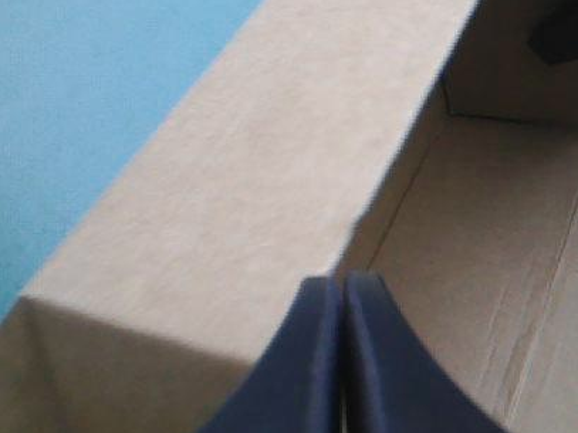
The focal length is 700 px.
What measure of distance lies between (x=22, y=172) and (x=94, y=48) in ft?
0.329

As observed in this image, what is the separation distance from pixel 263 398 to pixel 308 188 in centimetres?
7.0

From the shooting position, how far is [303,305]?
0.105 metres

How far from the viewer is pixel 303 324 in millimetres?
100

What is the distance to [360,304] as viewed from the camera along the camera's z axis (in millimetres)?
104

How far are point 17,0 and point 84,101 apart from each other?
10.3 cm

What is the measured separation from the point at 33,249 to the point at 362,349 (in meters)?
0.382

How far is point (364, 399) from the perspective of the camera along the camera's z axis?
0.277ft

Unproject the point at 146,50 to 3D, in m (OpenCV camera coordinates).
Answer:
(-0.099, -0.116, 0.490)

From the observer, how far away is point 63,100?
1.566 feet

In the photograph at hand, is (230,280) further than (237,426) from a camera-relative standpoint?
Yes

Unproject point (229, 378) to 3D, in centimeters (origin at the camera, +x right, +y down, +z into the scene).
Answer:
(-1.0, 2.8, 13.0)

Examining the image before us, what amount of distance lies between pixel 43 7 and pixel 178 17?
0.316 feet

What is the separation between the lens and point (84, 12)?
50.5 cm

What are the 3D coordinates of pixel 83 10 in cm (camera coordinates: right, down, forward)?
(-14.8, -14.8, 50.5)

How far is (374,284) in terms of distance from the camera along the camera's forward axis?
0.112 metres

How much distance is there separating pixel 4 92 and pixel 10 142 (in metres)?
0.039

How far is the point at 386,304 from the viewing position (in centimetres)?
10.4

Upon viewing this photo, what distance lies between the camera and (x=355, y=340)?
0.096m
